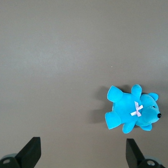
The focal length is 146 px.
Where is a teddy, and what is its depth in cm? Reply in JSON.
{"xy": [131, 111], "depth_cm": 50.8}
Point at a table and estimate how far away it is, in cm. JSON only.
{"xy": [46, 56], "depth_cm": 53.3}
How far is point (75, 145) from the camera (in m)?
0.59
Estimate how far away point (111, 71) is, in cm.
53.5
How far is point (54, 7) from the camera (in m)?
0.50
